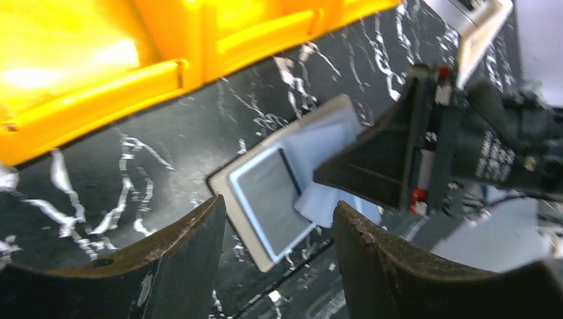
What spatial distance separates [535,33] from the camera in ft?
1.89

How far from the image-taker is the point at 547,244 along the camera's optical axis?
2.408ft

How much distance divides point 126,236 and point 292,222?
143mm

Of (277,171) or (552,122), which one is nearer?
(552,122)

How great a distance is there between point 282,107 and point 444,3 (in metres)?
0.15

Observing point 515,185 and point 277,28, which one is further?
point 277,28

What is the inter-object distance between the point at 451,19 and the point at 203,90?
0.18 m

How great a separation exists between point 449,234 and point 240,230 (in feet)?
1.18

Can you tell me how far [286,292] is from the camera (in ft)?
1.01

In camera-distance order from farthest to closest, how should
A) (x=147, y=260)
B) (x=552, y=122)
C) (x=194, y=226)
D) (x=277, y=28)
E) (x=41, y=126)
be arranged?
1. (x=277, y=28)
2. (x=552, y=122)
3. (x=41, y=126)
4. (x=194, y=226)
5. (x=147, y=260)

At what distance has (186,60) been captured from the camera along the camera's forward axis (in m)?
0.19

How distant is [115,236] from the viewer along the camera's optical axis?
0.716ft

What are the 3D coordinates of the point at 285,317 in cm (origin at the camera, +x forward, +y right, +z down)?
(31.0, 0.4, 15.8)

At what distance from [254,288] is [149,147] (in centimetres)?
15.7

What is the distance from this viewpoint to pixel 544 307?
33mm

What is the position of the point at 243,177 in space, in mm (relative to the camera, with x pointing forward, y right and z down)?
(264, -32, 15)

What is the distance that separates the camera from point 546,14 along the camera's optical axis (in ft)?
1.81

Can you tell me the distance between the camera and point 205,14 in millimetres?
171

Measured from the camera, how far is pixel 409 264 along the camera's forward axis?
0.230ft

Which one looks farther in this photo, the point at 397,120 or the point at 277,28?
the point at 277,28

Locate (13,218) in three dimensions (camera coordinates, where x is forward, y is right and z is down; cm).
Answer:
(18.6, -16.2, 3.5)

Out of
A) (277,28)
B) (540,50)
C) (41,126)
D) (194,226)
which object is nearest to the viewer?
(194,226)
